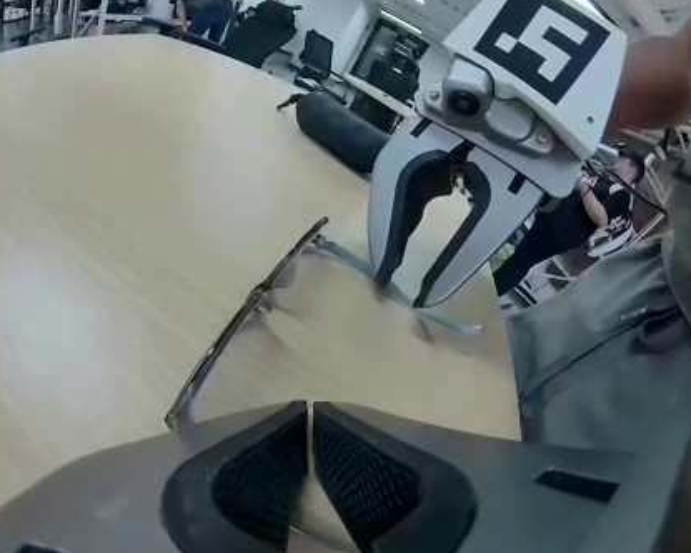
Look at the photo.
The camera is separated from pixel (332, 362) by 5.3 in.
Pixel (422, 337) has a depth from the camera of 7.4 in.
Pixel (228, 217) and pixel (332, 362) are 4.6 in apart.
Pixel (210, 312) sits 4.5 in from the camera.
In terms of distance to the camera, between pixel (228, 217) and pixel (302, 130) the larger belongs to pixel (302, 130).
